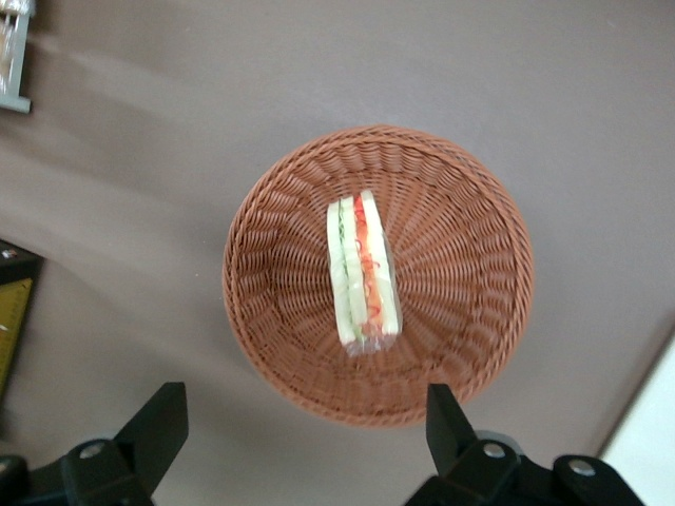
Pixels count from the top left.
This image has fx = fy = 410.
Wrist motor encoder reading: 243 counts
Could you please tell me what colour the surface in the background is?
The surface is grey.
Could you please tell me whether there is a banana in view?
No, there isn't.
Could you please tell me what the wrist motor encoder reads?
243 counts.
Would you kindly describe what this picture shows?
A wrapped sandwich lies in a round woven basket on a plain surface, with two black gripper fingers at the bottom edge and parts of other objects at the sides.
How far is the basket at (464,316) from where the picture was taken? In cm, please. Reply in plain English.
42.9 cm or so.
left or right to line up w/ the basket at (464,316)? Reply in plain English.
From what I can see, right.
